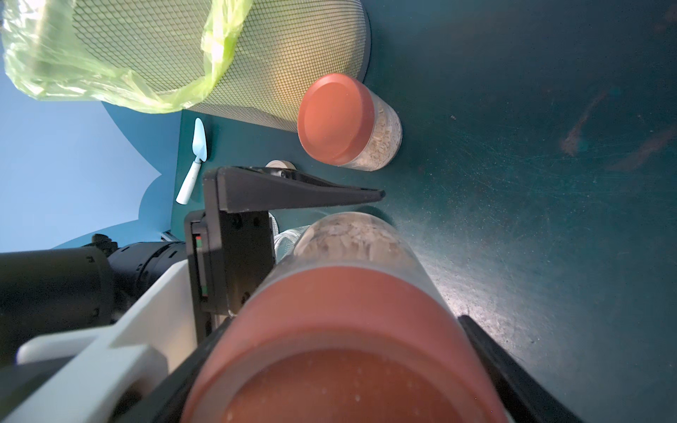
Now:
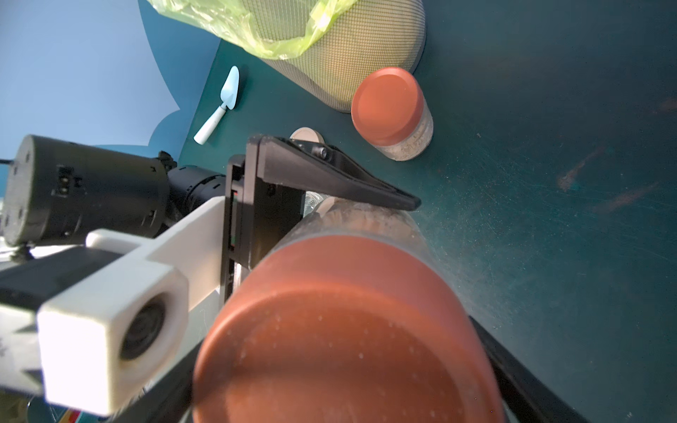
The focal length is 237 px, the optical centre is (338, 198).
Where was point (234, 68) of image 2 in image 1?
[197, 120]
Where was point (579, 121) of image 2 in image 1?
[567, 67]
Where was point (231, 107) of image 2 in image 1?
[204, 159]
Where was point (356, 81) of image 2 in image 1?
[302, 100]
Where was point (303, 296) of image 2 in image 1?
moved
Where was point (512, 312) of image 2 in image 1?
[549, 317]
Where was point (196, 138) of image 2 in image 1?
[178, 198]
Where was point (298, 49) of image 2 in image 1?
[203, 91]
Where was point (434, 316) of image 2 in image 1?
moved
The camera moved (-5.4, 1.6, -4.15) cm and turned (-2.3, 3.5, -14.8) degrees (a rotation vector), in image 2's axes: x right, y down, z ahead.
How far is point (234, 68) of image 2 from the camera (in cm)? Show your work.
In image 1: (197, 120)
Lens distortion: small, but non-square pixels can throw off triangulation
Depth by eye ≈ 57.1 cm
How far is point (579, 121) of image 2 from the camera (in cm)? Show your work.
In image 1: (567, 67)
Lens distortion: small, but non-square pixels can throw off triangulation
Depth by eye ≈ 26.9 cm
